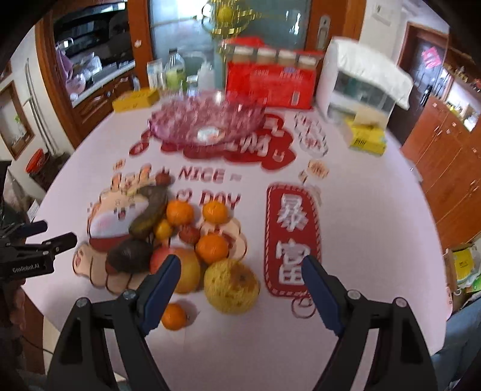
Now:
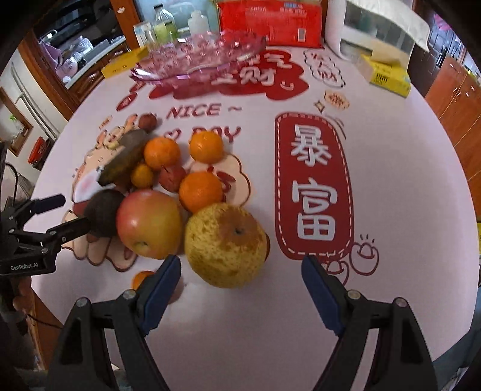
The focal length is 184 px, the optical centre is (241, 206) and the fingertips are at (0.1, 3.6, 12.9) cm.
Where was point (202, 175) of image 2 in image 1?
[215, 237]
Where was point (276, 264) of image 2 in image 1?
[264, 300]
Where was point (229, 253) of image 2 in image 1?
[238, 292]
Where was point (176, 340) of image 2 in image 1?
[185, 355]
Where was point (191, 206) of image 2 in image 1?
[207, 259]
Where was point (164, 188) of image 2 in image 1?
[183, 241]
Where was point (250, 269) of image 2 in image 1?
[249, 303]
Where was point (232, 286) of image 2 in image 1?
[237, 313]
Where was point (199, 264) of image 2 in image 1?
[217, 298]
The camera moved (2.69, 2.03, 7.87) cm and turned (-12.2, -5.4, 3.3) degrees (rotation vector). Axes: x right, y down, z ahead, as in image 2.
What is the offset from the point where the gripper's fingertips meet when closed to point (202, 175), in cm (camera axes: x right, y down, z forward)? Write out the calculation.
Same point in image 1: (215, 237)
Lens distortion: too large to triangulate
Estimated depth ~ 17.5 cm
Right of the camera ~ -3.8 cm
Down from the camera ~ -3.1 cm
Offset = (right, down, depth) - fingertips = (-3.8, -3.1, 17.5) - (0.1, 3.6, 12.9) = (-3.9, -6.7, 4.6) cm
Between the fingers? no
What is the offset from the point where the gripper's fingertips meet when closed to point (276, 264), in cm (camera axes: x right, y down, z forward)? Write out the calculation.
Same point in image 1: (264, 300)
Lens distortion: too large to triangulate
Estimated depth ~ 17.3 cm
Right of the camera ~ 3.4 cm
Down from the camera ~ 5.6 cm
Offset = (right, down, depth) - fingertips = (3.4, 5.6, 17.3) - (0.1, 3.6, 12.9) = (3.3, 2.0, 4.4) cm
Between the fingers? no
